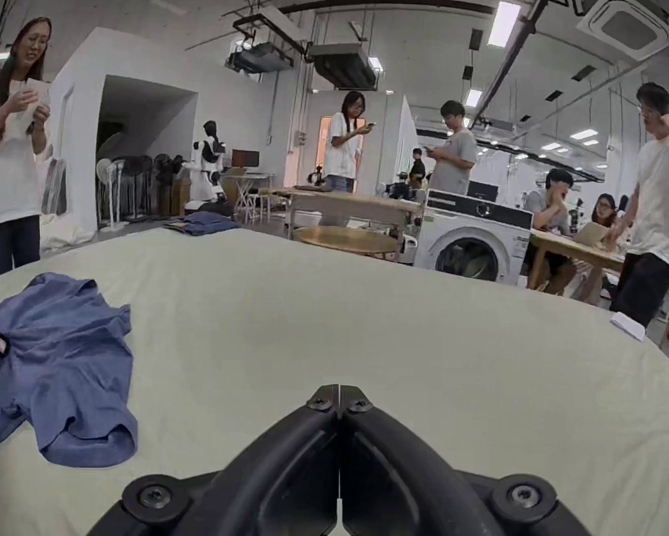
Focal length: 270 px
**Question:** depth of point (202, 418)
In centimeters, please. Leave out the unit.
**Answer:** 24.1

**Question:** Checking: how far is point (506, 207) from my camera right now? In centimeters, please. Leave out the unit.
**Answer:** 113.7

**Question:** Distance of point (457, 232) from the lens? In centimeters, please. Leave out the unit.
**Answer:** 125.2

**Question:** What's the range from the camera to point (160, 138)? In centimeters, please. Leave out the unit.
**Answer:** 432.7

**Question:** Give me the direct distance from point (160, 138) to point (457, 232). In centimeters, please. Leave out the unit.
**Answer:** 577.3

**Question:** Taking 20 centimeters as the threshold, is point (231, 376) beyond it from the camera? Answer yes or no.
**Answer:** yes

